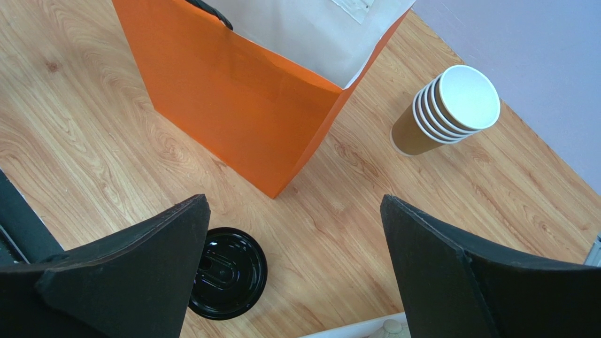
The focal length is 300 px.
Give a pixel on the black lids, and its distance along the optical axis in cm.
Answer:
(226, 271), 31.9 cm

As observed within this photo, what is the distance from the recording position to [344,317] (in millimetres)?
395

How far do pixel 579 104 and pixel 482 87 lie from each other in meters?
0.26

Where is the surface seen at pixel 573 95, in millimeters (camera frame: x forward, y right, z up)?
(498, 459, 120)

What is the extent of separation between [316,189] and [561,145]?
1.588 feet

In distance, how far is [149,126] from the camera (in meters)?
0.42

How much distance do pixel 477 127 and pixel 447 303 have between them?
33.4 centimetres

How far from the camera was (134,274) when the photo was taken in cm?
8.3

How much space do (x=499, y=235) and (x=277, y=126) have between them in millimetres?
444

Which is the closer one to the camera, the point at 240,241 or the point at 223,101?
the point at 223,101

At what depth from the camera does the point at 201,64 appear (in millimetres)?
232

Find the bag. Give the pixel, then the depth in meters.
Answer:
(240, 105), 0.253 meters

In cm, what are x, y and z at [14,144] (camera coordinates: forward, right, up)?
(37.1, -34.9, 2.8)

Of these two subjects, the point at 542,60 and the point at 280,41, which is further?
the point at 542,60

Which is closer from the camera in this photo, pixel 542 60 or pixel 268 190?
pixel 268 190

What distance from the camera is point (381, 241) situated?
43.9cm

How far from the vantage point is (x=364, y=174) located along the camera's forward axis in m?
0.47

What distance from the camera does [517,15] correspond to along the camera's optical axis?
19.18 inches

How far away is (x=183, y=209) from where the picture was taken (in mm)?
122
